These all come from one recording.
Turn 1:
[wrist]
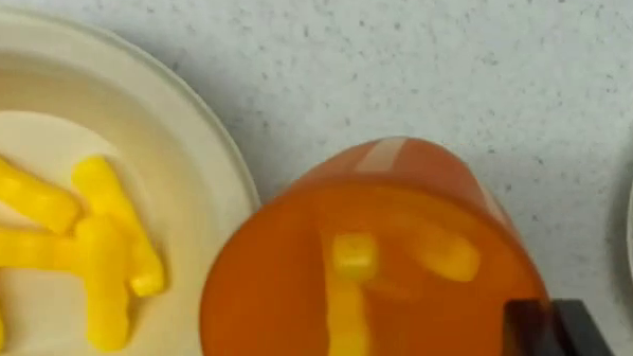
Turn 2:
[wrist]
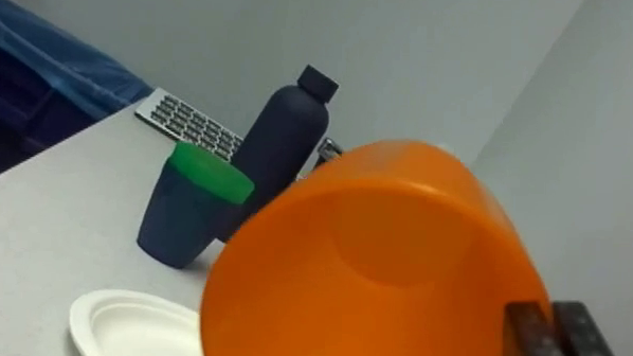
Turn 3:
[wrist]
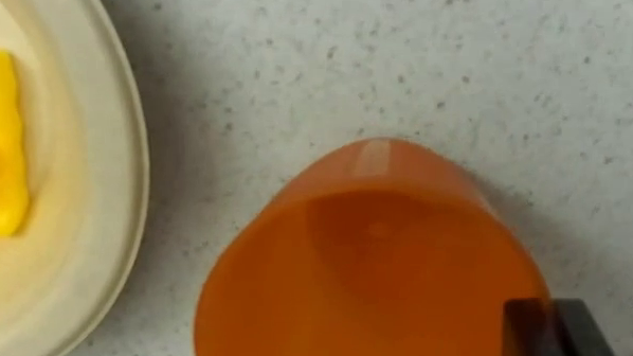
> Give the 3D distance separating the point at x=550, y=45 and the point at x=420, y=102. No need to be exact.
Roughly 41 mm in a straight line.
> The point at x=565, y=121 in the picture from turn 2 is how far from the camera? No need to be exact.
Estimated at 1504 mm.
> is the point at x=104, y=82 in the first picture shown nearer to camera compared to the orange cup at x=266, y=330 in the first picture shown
Nope
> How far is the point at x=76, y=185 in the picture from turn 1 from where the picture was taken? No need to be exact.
I'd say 283 mm.
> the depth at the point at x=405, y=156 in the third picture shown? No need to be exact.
Around 206 mm.
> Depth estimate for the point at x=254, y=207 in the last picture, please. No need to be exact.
Maybe 246 mm.
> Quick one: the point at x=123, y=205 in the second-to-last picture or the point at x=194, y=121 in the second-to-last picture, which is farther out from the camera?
The point at x=194, y=121 in the second-to-last picture lies farther out.
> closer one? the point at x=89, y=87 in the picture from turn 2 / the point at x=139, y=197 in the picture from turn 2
The point at x=139, y=197 in the picture from turn 2 is the nearer one.
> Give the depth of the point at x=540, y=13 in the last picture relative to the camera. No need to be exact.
220 mm or so.
